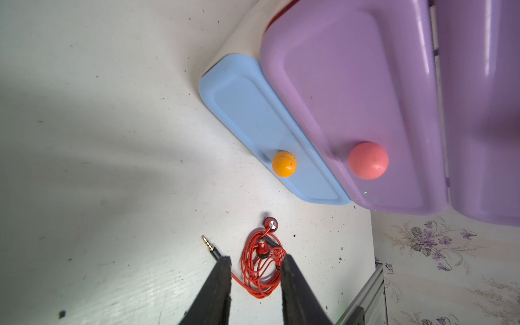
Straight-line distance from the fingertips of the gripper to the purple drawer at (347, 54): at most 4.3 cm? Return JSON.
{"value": false}
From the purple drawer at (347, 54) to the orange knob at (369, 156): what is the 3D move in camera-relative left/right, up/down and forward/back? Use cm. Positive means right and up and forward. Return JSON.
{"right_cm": 3.1, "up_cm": -4.5, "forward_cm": 3.3}
